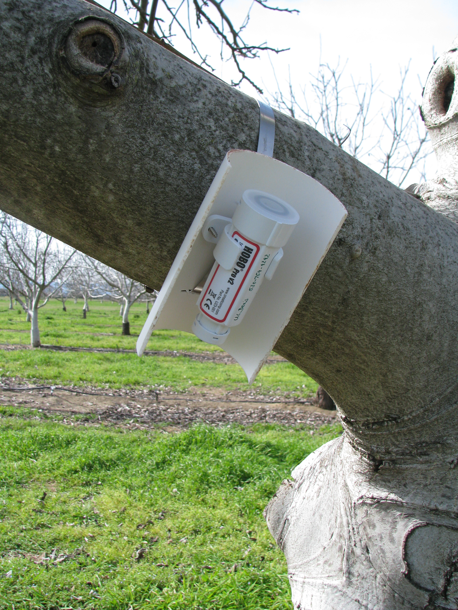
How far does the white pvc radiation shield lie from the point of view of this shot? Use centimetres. 35.9 centimeters
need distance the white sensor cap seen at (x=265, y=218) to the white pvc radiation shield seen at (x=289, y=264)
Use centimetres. 5.1 centimeters
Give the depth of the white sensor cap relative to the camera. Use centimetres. 32.0 centimeters
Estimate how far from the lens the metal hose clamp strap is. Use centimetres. 33.2 centimeters
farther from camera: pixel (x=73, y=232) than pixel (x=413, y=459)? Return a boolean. false
